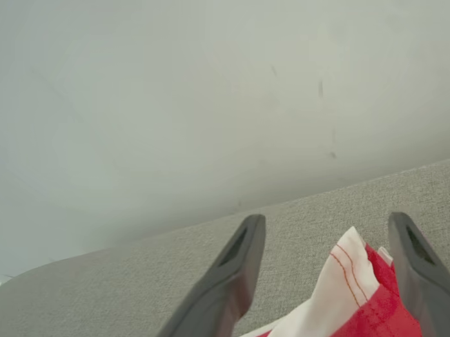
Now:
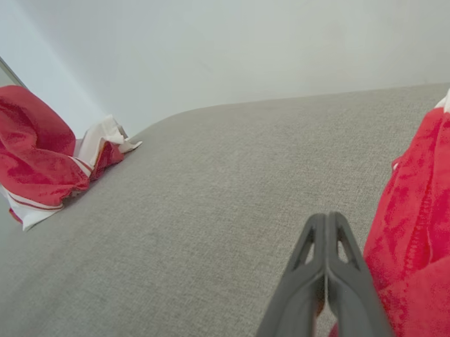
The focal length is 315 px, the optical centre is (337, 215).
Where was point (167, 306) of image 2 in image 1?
out of view
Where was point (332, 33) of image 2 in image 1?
[135, 153]
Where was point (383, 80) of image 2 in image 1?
[221, 181]
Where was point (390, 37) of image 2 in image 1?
[200, 141]
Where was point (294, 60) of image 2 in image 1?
[112, 186]
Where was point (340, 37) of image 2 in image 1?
[145, 153]
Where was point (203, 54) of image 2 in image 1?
[12, 204]
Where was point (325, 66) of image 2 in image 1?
[149, 183]
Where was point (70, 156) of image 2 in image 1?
out of view
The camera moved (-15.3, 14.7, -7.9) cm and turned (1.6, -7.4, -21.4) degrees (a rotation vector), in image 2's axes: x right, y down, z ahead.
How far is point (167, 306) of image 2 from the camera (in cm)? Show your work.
Match in image 1: out of view, so can't triangulate
Depth by eye ≈ 18.6 cm
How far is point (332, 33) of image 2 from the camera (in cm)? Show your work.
Match in image 1: (135, 153)
Lens distortion: small
Corrected for the turn = (135, 153) rotated by (-1.6, 7.4, 21.4) degrees = (220, 108)
Shift in x = 220 - 332 = -112 px
Pixels from centre = 220 - 337 = -117 px
Depth = (focal length · move right - pixels from centre · move ahead) / shift = (315 · (-15.3) - (-117) · (-7.9)) / (-112) = (-4819.5 - 924.3) / (-112) = -5743.8 / (-112) = 51.3 cm
